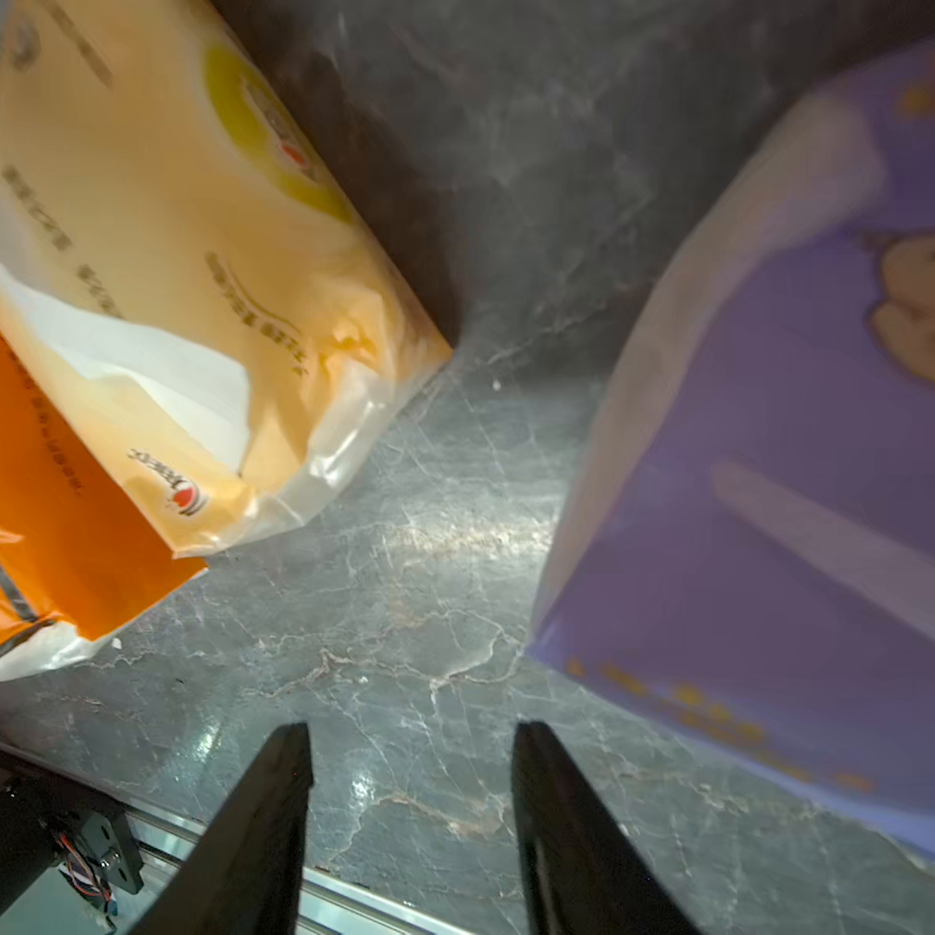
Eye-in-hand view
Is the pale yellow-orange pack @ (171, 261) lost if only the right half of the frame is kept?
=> yes
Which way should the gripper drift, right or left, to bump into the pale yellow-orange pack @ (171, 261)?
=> left
